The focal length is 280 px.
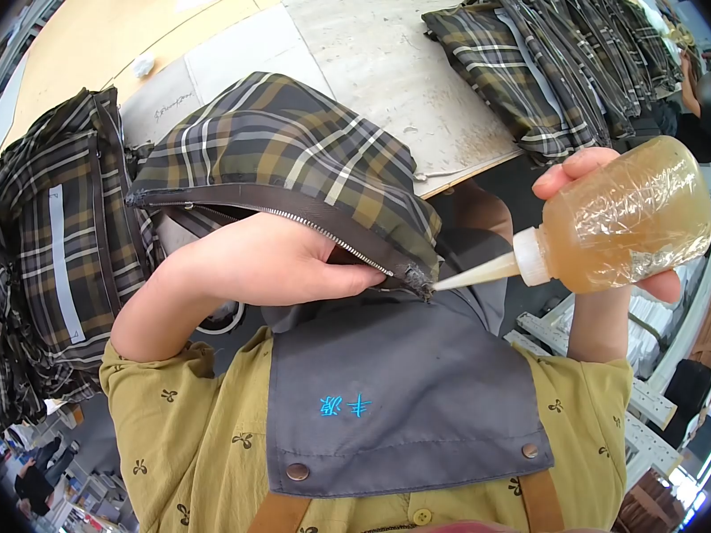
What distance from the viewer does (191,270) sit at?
0.465 ft

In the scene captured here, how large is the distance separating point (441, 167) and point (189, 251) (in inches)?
11.34

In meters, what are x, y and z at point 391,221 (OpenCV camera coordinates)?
(0.022, -0.027, 0.165)

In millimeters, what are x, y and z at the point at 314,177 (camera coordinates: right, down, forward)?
(-24, -51, 152)

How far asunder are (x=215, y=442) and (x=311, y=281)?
14.7 cm

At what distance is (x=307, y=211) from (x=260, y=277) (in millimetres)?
44

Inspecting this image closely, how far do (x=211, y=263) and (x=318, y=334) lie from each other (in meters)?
0.138

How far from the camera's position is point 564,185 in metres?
0.104

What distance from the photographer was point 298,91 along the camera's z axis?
0.755ft

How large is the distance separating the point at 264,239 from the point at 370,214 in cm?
6.3

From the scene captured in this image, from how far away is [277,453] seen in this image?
15.2 cm

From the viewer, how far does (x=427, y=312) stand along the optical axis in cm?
25.1

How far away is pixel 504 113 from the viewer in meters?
0.246

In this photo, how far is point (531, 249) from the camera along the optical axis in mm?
117

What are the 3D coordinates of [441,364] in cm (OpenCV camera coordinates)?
(7.6, 8.8, 22.5)

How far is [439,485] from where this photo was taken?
0.120 meters

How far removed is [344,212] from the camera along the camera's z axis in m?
0.151
